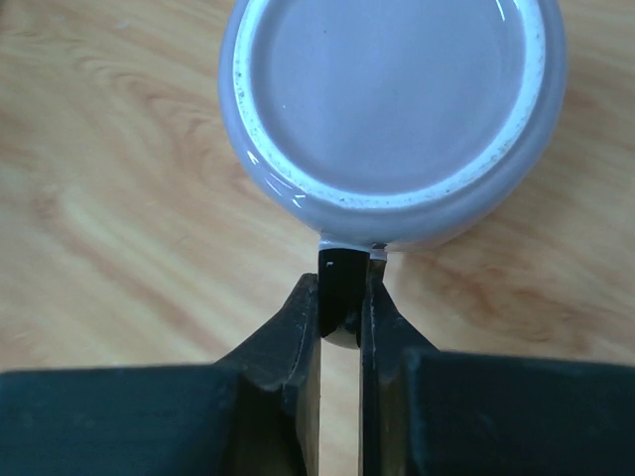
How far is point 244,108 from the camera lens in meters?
0.102

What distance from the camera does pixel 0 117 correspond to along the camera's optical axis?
331 mm

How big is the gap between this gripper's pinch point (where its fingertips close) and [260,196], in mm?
95

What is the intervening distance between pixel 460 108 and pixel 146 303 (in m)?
0.229

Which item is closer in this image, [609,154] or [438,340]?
[609,154]

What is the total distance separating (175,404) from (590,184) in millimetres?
179

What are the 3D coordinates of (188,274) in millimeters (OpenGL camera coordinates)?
(-75, -21, -251)

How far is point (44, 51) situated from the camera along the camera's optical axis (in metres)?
0.310

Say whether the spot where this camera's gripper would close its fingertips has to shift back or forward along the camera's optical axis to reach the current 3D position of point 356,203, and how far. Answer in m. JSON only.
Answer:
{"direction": "back", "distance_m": 0.054}

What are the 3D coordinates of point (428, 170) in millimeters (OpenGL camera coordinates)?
(25, 15, -95)

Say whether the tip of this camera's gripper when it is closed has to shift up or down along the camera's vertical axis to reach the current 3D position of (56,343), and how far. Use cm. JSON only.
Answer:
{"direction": "down", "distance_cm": 5.6}

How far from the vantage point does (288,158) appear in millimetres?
99

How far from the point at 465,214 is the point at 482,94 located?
2.7cm

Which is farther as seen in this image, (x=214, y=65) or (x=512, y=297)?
(x=214, y=65)

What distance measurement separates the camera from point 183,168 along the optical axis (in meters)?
0.253

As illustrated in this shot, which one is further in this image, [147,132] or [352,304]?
[147,132]

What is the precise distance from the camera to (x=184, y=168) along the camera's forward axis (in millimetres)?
253

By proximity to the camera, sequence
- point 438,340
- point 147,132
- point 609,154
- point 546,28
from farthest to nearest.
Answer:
point 147,132 > point 438,340 > point 609,154 > point 546,28

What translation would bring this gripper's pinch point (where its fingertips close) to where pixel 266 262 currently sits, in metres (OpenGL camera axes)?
(-0.029, 0.004, -0.078)

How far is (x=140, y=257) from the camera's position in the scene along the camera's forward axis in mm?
267

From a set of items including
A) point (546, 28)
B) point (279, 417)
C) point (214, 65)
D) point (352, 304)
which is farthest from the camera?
point (214, 65)

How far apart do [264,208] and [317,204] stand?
0.134 meters

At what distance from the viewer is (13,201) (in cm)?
32.4

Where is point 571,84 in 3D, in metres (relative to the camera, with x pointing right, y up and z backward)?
(0.103, 0.062, -0.165)

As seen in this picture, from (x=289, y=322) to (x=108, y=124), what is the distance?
240 mm

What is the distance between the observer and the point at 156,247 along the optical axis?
0.859ft

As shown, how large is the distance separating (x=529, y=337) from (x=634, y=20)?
0.431 feet
